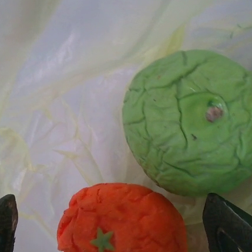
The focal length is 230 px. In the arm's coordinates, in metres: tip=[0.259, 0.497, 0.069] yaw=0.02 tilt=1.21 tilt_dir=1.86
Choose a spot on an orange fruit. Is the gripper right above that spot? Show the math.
Orange fruit: at (121, 225)
Where the gripper would land: (129, 215)
Error right in the image ≈ -0.004 m
Error up in the image ≈ -0.004 m
Image right, in the arm's axes = (cos(yaw), sin(yaw)) = (cos(0.02), sin(0.02)) = (1.000, 0.020)
Image up, in the arm's axes = (-sin(yaw), cos(yaw)) = (-0.020, 1.000)
Move = error right * image right + error up * image up = -0.004 * (1.000, 0.020) + (-0.004) * (-0.020, 1.000) = (-0.004, -0.004) m
Goal = tip + move = (0.259, 0.497) + (-0.004, -0.004) = (0.255, 0.493) m
Distance to move = sqrt((-0.004)^2 + (-0.004)^2) = 0.006 m
Lined up (within 0.02 m)? 0.006 < 0.02, so yes
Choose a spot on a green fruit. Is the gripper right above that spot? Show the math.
Green fruit: at (198, 122)
Where the gripper would land: (129, 215)
Error right in the image ≈ 0.042 m
Error up in the image ≈ 0.024 m
Image right, in the arm's axes = (cos(yaw), sin(yaw)) = (cos(0.02), sin(0.02)) = (1.000, 0.020)
Image up, in the arm's axes = (-sin(yaw), cos(yaw)) = (-0.020, 1.000)
Move = error right * image right + error up * image up = 0.042 * (1.000, 0.020) + 0.024 * (-0.020, 1.000) = (0.042, 0.025) m
Goal = tip + move = (0.259, 0.497) + (0.042, 0.025) = (0.301, 0.522) m
Distance to move = sqrt(0.042^2 + 0.025^2) = 0.049 m
Lined up (within 0.02 m)? 0.049 >= 0.02, so no
